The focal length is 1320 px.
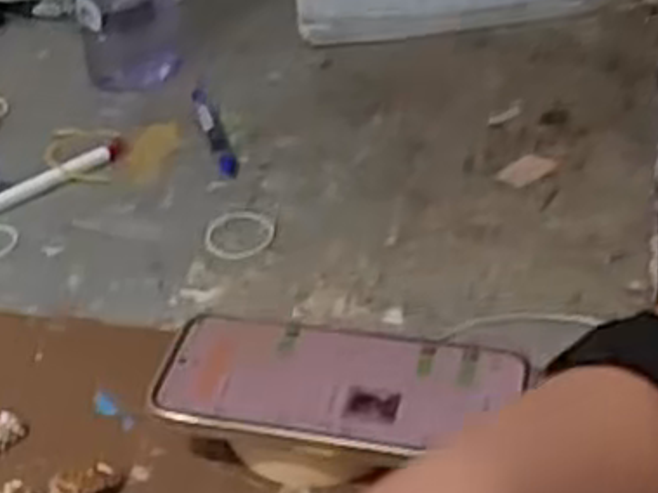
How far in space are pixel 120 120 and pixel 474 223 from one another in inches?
10.78

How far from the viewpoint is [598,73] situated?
89.8 centimetres

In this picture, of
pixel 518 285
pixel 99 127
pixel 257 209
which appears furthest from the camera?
pixel 99 127

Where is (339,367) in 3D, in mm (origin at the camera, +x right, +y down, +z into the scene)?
(4, 53, 585)

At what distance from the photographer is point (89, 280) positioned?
72.7 centimetres

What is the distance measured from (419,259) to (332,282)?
0.049 meters

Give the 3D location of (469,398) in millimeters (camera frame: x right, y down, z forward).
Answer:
(59, 65, 577)

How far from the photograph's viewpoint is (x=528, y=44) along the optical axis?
938 mm

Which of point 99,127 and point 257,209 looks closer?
point 257,209

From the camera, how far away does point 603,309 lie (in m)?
0.671

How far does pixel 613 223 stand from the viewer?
0.738 m

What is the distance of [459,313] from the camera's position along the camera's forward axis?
68.8 centimetres

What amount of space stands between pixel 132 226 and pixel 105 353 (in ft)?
0.446

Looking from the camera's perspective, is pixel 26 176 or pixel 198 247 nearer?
pixel 198 247

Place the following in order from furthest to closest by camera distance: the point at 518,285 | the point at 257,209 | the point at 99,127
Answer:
1. the point at 99,127
2. the point at 257,209
3. the point at 518,285

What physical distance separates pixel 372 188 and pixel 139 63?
24.9cm

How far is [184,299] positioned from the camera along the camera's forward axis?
0.708 m

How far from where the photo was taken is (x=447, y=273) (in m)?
0.711

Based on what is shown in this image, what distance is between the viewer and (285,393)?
0.572 meters

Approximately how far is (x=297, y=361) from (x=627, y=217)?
0.791 feet

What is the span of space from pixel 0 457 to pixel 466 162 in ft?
1.121

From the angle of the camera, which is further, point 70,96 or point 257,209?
point 70,96

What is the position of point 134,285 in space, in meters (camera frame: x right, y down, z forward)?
(-0.108, 0.022, 0.729)
